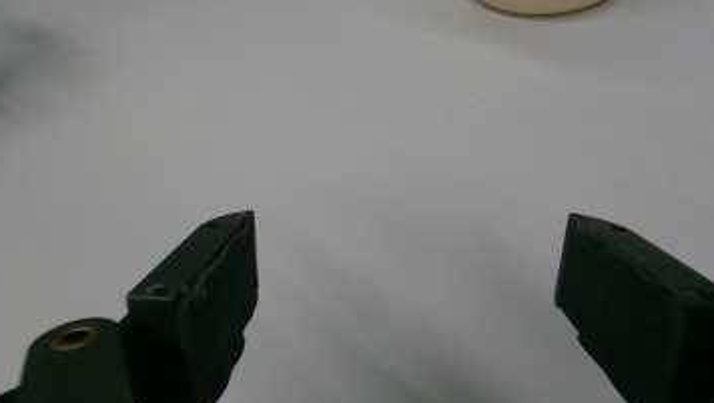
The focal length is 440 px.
[request] is the camera less than 400 millimetres away from the spot at pixel (614, 41)
[reply] Yep.
[request] I'd like the distance from the camera to the spot at pixel (223, 363). Use mm. Answer in a sentence.
[reply] It's 78 millimetres away.
[request] Along the viewing direction, how far away is the spot at pixel (79, 223)? Use mm. Answer in a sentence.
[reply] The depth is 214 millimetres.
[request] How much distance separates the camera from the spot at pixel (660, 71)? Use mm. Answer in a sentence.
[reply] It's 209 millimetres away.
